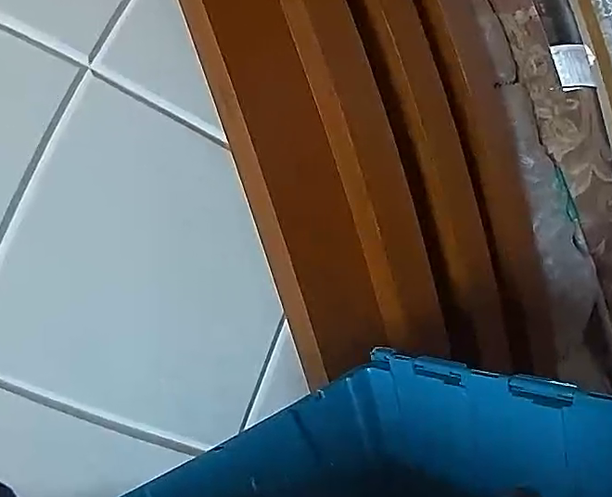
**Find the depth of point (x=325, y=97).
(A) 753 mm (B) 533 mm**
(A) 753 mm

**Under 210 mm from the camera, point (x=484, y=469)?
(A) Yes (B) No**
(B) No

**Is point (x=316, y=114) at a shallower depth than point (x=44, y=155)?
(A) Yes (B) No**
(B) No

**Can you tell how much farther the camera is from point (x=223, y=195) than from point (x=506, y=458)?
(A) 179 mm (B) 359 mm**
(B) 359 mm

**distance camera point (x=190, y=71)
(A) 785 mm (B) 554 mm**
(A) 785 mm

